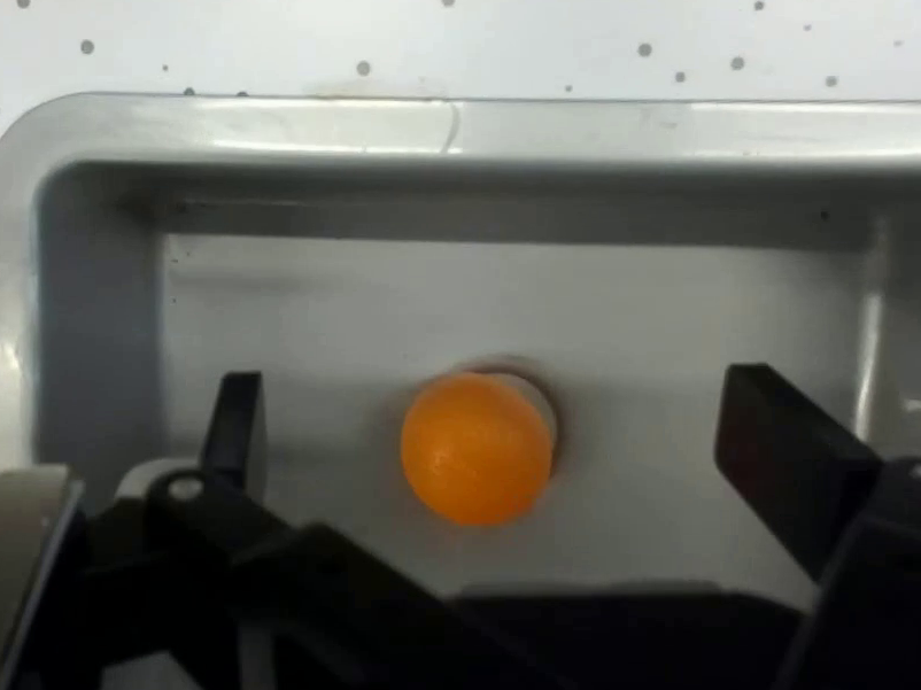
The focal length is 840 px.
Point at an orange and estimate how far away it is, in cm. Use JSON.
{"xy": [476, 454], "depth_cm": 20.4}
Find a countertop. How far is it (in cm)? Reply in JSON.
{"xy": [261, 40], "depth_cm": 19.0}
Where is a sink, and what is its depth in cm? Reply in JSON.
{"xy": [331, 134], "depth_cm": 19.0}
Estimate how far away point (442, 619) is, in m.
0.082
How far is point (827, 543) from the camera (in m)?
0.127
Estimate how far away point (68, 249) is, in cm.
21.4
